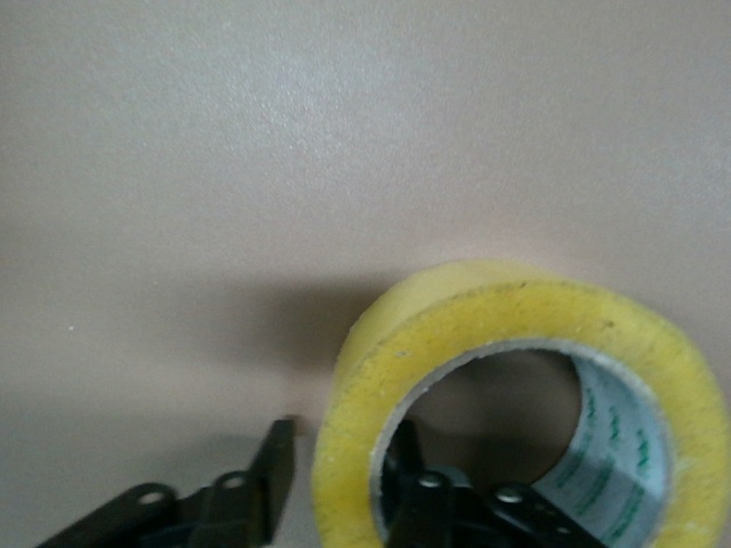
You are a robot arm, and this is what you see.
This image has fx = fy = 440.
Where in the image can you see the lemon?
I don't see the lemon anywhere in the frame.
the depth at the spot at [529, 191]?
The camera is 14.5 centimeters from the spot at [529, 191].
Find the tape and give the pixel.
[514, 308]
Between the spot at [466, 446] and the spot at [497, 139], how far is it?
It's about 10.6 centimeters.
